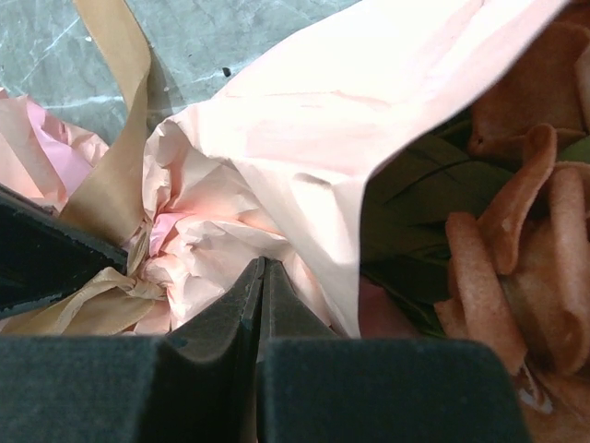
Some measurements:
Q1. If the rust rose seen at (557,268) swapped spots with whatever lies at the centre of the frame, would the rust rose seen at (557,268) head left or right? Format: JSON
A1. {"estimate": "left"}

Q2. To back away from the tan ribbon seen at (114,299), should the gripper move toward the right or left side of the image? Format: JSON
A2. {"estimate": "right"}

Q3. If you removed whichever of the rust rose seen at (557,268) or the tan ribbon seen at (114,299) is further right in the image, which would remain? Format: JSON
A3. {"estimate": "the tan ribbon"}

